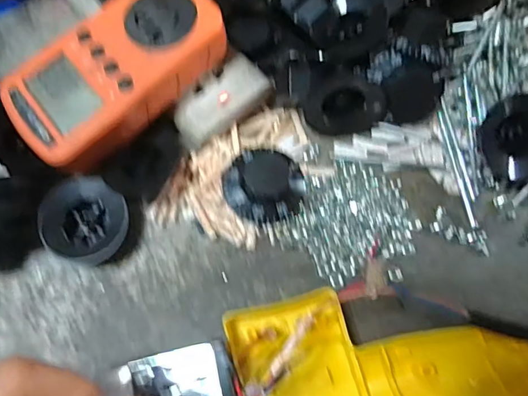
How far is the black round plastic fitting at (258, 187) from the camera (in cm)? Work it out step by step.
Edges: (221, 187), (305, 187)
True size ≈ 4.9 cm
Size in the image = 305 − 221 = 84 px
Focal length ≈ 450 px
Depth = focal length × true size / size in the image = 450 × 4.9 / 84 = 26.2 cm
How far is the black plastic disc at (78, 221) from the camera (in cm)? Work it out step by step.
Edges: (37, 221), (130, 221)
True size ≈ 5.4 cm
Size in the image = 130 − 37 = 93 px
Depth = focal length × true size / size in the image = 450 × 5.4 / 93 = 26.1 cm
